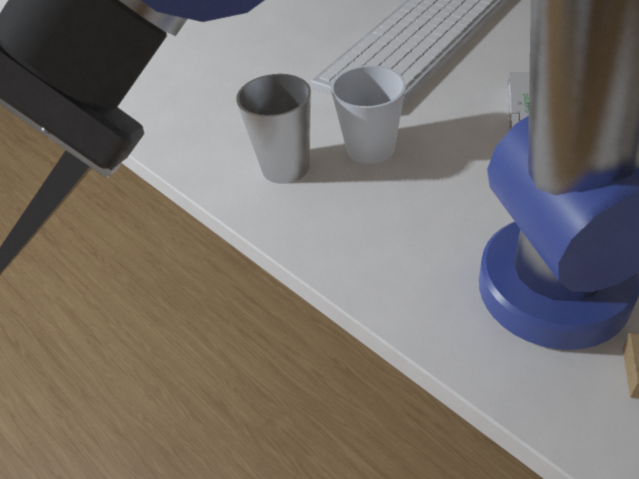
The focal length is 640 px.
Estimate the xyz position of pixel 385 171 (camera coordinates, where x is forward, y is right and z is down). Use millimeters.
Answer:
(743, 77, -78)

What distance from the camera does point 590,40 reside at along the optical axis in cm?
36.8

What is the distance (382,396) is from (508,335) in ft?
3.287

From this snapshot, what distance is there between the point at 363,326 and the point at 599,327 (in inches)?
8.06

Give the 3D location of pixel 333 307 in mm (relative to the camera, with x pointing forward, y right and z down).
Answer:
(619, 14, 65)

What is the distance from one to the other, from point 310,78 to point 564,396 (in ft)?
1.800

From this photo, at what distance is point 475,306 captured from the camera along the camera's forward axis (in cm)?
60.1

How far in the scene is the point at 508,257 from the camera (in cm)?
59.2

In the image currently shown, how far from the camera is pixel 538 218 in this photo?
1.603 feet

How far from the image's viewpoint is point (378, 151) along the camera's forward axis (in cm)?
73.9

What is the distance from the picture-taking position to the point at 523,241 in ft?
1.798

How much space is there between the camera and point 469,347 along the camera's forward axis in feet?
1.873

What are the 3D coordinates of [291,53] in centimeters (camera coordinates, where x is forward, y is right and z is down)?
(93.9, -4.1, -27.2)

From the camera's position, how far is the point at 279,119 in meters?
0.665

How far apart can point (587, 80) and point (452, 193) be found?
0.322 m

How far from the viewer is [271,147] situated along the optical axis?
0.697 m

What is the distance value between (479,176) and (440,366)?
0.256m
